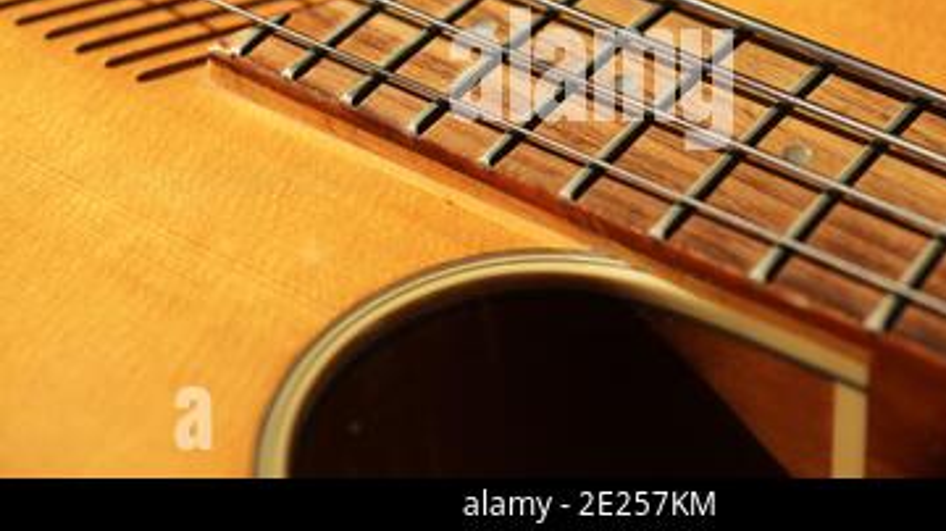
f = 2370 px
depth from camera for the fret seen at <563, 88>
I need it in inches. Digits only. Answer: 21
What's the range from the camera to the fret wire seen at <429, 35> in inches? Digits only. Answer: 21
